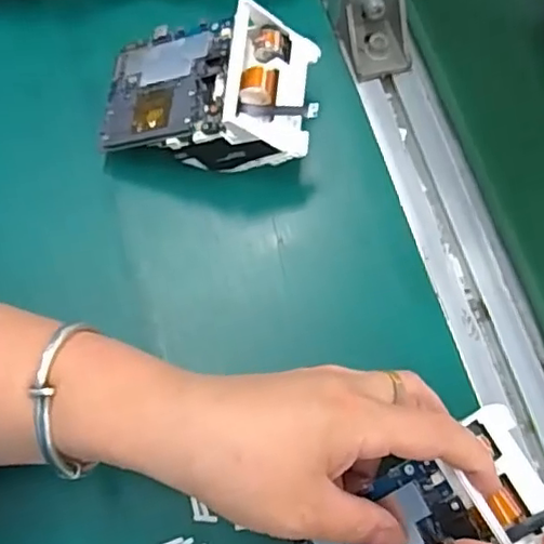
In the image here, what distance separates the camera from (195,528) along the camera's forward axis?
316 mm

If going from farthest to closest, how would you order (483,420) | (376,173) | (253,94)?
(376,173) → (253,94) → (483,420)

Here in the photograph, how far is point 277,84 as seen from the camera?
34.7 centimetres

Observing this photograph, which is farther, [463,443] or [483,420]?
[483,420]

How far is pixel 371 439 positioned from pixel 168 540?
128 millimetres

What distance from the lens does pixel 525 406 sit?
0.34 metres

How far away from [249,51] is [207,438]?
0.21 metres

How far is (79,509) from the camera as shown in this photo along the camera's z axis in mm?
322

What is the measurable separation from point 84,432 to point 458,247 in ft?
0.76

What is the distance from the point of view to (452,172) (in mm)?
382

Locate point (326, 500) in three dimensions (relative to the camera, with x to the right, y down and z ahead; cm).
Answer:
(2.1, 8.8, 24.9)

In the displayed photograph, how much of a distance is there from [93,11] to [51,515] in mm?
295

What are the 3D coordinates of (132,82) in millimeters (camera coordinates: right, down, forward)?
(-78, -106, 378)

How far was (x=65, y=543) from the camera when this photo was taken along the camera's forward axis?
1.037ft

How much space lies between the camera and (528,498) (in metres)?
0.28

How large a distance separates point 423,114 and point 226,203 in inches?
5.20

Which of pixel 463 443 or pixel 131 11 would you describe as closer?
pixel 463 443

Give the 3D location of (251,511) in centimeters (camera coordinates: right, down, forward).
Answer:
(-0.7, 9.1, 24.5)

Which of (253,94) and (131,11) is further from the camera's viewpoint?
(131,11)

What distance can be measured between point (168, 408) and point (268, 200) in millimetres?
168

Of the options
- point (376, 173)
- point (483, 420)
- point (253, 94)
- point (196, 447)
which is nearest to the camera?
point (196, 447)

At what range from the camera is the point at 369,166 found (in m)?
0.39

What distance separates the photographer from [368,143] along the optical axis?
0.39 metres
